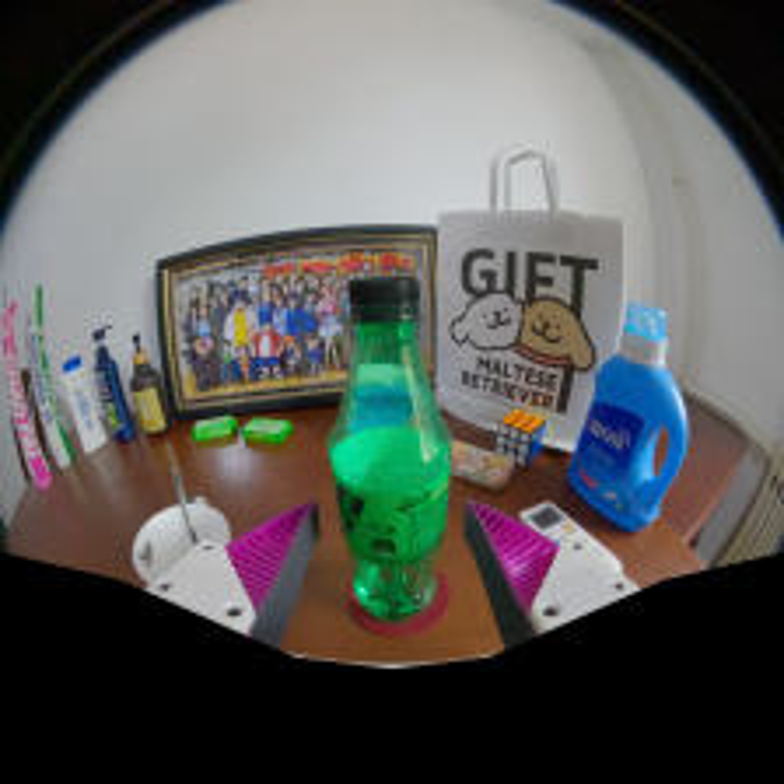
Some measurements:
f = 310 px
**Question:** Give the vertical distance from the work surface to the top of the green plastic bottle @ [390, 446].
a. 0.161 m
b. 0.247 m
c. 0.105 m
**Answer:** b. 0.247 m

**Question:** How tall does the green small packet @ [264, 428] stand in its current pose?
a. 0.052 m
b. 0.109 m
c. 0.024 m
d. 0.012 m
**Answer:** c. 0.024 m

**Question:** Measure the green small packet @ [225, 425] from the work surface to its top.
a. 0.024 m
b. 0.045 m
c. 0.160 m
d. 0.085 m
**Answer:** a. 0.024 m

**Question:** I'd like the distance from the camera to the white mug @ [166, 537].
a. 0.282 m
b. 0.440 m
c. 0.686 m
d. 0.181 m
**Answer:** d. 0.181 m

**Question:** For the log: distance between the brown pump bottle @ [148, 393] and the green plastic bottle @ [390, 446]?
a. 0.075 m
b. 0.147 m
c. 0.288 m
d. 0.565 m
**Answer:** d. 0.565 m

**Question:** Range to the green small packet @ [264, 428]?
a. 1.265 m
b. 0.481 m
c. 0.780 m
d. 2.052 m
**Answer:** b. 0.481 m

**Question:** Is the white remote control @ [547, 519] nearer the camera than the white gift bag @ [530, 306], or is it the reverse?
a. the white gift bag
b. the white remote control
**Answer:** b. the white remote control

